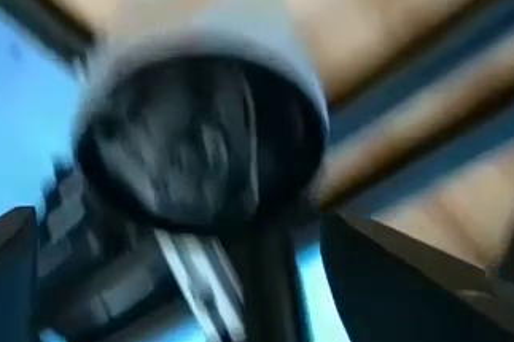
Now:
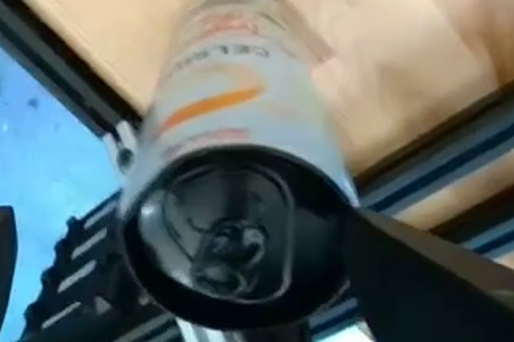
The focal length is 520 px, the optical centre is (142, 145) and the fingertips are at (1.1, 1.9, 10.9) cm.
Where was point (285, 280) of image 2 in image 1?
[253, 195]
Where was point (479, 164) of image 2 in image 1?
[462, 67]
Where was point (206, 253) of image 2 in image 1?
[169, 170]
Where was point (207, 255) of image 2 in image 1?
[171, 171]
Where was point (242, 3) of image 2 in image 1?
out of view
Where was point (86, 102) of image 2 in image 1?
[58, 43]
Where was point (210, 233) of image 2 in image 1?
[172, 151]
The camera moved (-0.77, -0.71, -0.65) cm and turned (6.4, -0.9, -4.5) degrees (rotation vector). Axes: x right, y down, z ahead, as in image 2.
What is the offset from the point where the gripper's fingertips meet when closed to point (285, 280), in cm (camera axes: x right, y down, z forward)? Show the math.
In image 1: (253, 195)
Lens distortion: small
With the camera's turn undone = (253, 195) rotated by (-6.4, 0.9, 4.5) degrees = (257, 264)
Disparity in x = 257 - 285 = -28 px
Pixels from centre = 257 - 142 = 115 px
Depth = (focal length * move right - pixels from centre * move ahead) / disparity = (520 * (-0.77) - 115 * (-0.65)) / (-28) = (-400.4 - (-74.75)) / (-28) = -325.65 / (-28) = 11.6 cm
Right of the camera = (x - centre x) * depth / focal length = (285 - 142) * 11.6 / 520 = 3.2 cm
Down from the camera = (y - centre y) * depth / focal length = (280 - 145) * 11.6 / 520 = 3.0 cm
From the fingertips = (right, down, depth) - fingertips = (3.2, 3.0, 11.6) - (1.1, 1.9, 10.9) = (2.1, 1.1, 0.7) cm
If I closed now, would that point be between the fingertips? maybe
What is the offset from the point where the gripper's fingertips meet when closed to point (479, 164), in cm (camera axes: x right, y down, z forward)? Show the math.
In image 1: (462, 67)
Lens distortion: small, but the shift is too small to rely on once the turn is undone
Estimated depth ~ 23.7 cm
Right of the camera = (x - centre x) * depth / focal length = (479 - 142) * 23.7 / 520 = 15.4 cm
Down from the camera = (y - centre y) * depth / focal length = (164 - 145) * 23.7 / 520 = 0.9 cm
From the fingertips = (right, down, depth) - fingertips = (15.4, 0.9, 23.7) - (1.1, 1.9, 10.9) = (14.3, -1.0, 12.8) cm
If I closed now, would that point be between the fingertips? no
